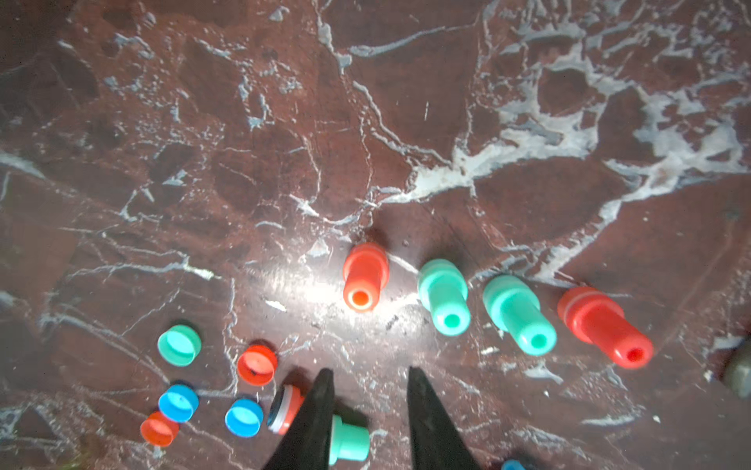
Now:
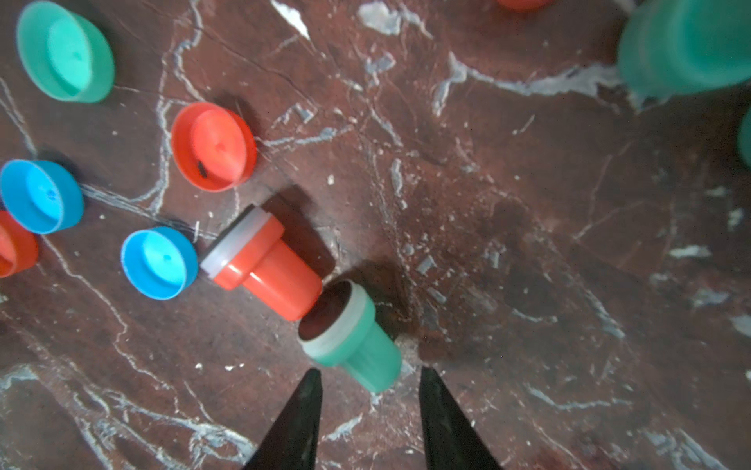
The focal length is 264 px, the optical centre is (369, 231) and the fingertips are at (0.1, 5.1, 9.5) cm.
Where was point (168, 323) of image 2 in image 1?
[254, 442]
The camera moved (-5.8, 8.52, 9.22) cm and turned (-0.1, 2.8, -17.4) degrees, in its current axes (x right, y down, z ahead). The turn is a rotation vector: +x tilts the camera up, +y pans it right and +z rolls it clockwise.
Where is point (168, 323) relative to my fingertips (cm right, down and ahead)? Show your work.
In image 1: (254, 442)
Lens distortion: small, but non-square pixels can throw off triangulation
Depth by eye ≈ 11.8 cm
Right of the camera ≈ -9.0 cm
Down from the camera ≈ 3.8 cm
Offset = (right, down, depth) − fingertips = (-9.0, 3.8, 11.8) − (0.1, 5.1, 9.5) = (-9.1, -1.3, 2.3) cm
Would closing now pinch that exact spot? no
